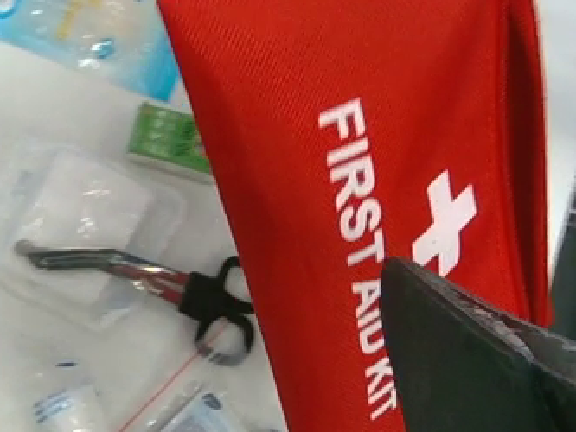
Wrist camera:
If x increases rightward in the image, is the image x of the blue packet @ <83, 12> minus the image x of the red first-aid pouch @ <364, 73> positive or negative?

negative

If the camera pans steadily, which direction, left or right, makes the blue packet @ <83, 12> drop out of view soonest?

right

